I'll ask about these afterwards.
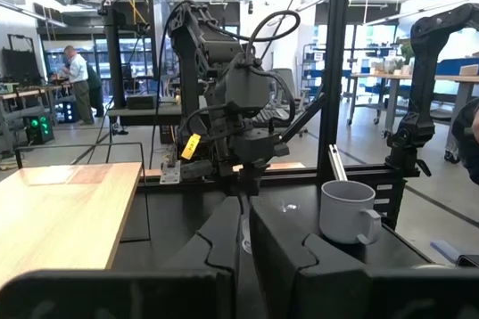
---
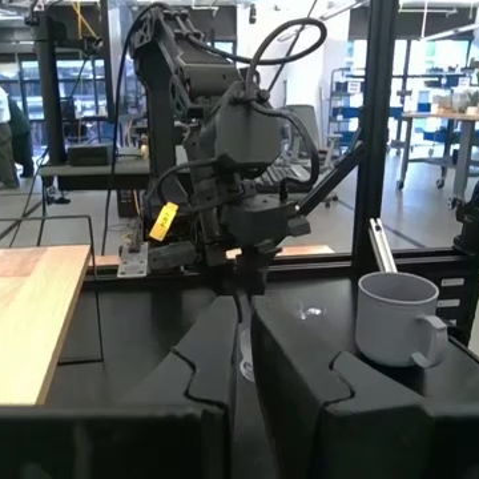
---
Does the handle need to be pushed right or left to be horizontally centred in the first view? left
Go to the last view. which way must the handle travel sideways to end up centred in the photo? left
